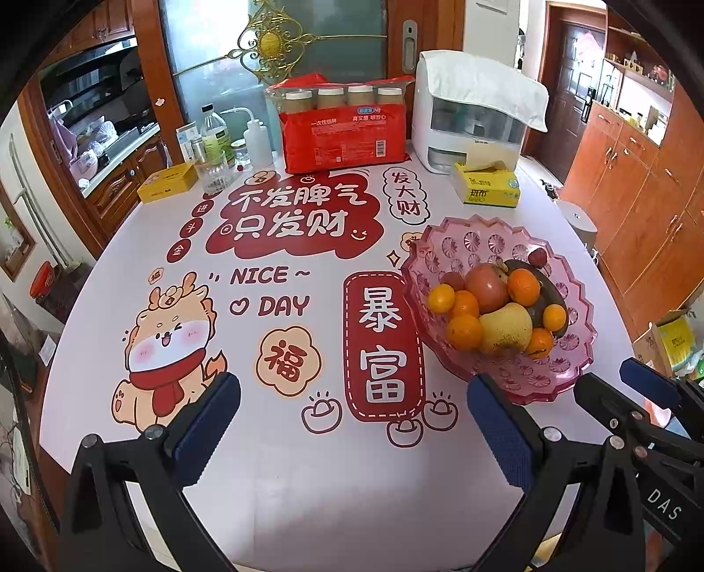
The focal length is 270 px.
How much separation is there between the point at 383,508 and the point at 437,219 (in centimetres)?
45.4

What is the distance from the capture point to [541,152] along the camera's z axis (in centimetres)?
219.8

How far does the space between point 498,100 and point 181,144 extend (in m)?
0.821

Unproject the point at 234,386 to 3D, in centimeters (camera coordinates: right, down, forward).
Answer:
(-4.9, 3.7, 10.3)

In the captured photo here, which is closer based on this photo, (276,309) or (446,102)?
(276,309)

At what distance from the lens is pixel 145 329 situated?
34.1 cm

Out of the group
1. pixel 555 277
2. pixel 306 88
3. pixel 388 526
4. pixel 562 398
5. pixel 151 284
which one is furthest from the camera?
pixel 306 88

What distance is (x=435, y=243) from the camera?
34.6 cm

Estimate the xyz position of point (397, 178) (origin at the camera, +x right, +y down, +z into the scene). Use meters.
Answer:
(0.103, -0.263, 0.547)

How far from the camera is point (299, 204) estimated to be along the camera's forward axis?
1.633 feet

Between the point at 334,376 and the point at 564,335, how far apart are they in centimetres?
30.4

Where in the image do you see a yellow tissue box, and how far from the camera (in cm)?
(486,187), 45.3 cm

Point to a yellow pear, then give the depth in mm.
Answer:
(504, 328), 255 mm

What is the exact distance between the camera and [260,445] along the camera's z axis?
0.836 feet

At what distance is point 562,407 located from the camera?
0.253 m

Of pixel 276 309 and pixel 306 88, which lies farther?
pixel 306 88

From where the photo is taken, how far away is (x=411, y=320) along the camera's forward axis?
343 mm

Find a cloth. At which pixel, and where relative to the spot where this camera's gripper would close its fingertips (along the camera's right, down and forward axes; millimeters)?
(480, 82), offset (257, -460, 226)

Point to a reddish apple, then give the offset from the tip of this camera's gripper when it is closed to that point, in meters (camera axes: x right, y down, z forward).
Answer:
[486,282], offset (0.169, -0.055, 0.173)

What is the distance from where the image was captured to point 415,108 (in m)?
0.508

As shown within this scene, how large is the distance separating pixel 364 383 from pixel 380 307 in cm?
10.5

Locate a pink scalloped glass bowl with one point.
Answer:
(568, 365)
